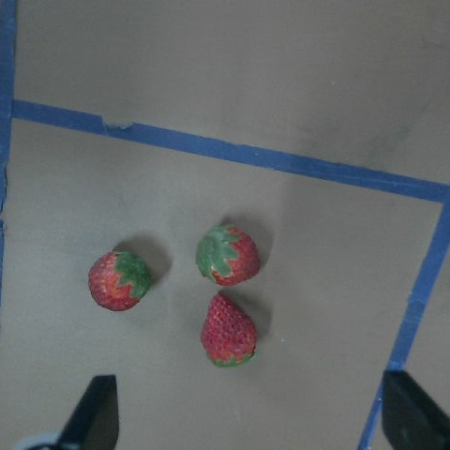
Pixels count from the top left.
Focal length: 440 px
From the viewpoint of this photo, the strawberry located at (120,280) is 8.8 in away.
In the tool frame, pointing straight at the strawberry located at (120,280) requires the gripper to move up.
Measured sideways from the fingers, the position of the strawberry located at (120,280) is 2.4 in left.
